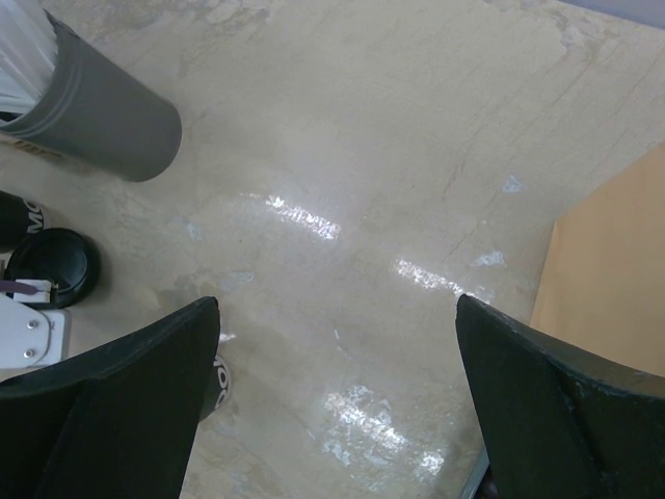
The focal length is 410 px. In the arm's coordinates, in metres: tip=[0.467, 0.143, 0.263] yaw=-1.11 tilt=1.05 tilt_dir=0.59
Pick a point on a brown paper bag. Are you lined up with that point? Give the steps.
Brown paper bag: pixel (601, 291)
Going straight down, the gripper lands at: (396, 315)
Gap right in the image: about 0.124 m
Gap up in the image: about 0.010 m
Image right, in the arm's axes = (cos(yaw), sin(yaw)) = (cos(-1.11), sin(-1.11)) = (0.445, -0.896)
Image up, in the arm's axes = (-sin(yaw), cos(yaw)) = (0.896, 0.445)
Move = gap right * image right + gap up * image up = 0.124 * (0.445, -0.896) + 0.010 * (0.896, 0.445) = (0.064, -0.107) m
Goal = tip + move = (0.467, 0.143) + (0.064, -0.107) = (0.531, 0.036) m
Length of the move = sqrt(0.064^2 + (-0.107)^2) = 0.125 m
Lined up (within 0.02 m)? 0.125 >= 0.02, so no
